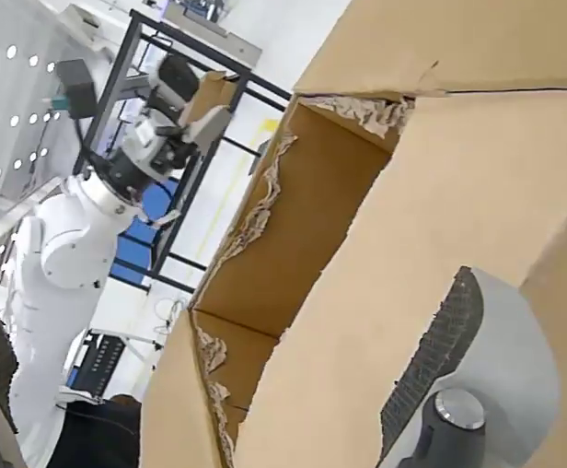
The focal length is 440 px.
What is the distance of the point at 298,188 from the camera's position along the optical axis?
467 millimetres

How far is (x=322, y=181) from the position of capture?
472 millimetres

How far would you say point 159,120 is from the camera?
47.8cm

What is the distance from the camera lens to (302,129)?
0.449 metres

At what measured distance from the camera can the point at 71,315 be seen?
0.515 meters

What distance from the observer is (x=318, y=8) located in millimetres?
3536

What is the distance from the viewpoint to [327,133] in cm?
45.7
